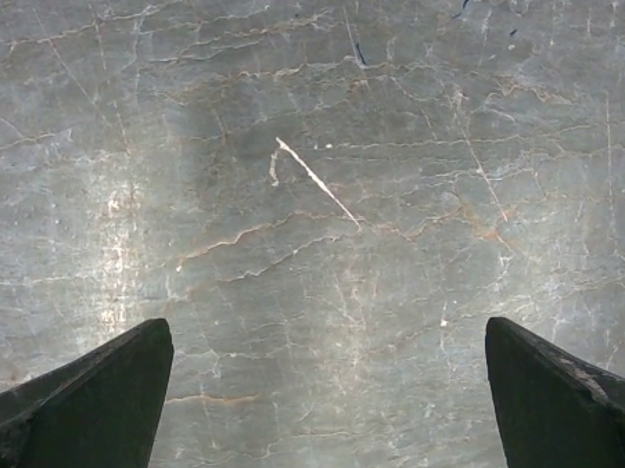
i need the depth for the spot at (56, 285)
(A) 851 mm (B) 164 mm (C) 284 mm (D) 491 mm
Answer: (C)
i need the depth for the spot at (290, 79)
(A) 553 mm (B) 280 mm (C) 142 mm (D) 1092 mm
Answer: (B)
i need the depth for the spot at (40, 179)
(A) 1723 mm (B) 930 mm (C) 502 mm (D) 271 mm
Answer: (D)
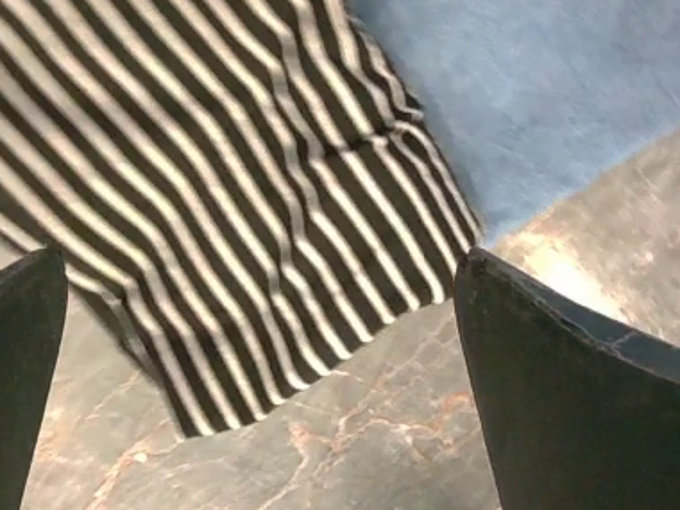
i need the depth for the spot at (634, 448)
(A) 214 mm (B) 85 mm (C) 135 mm
Answer: (B)
i need the depth for the spot at (174, 280)
(A) 134 mm (B) 234 mm
Answer: (B)
i need the depth for the spot at (442, 315)
(A) 906 mm (B) 634 mm (C) 311 mm (D) 444 mm
Answer: (C)
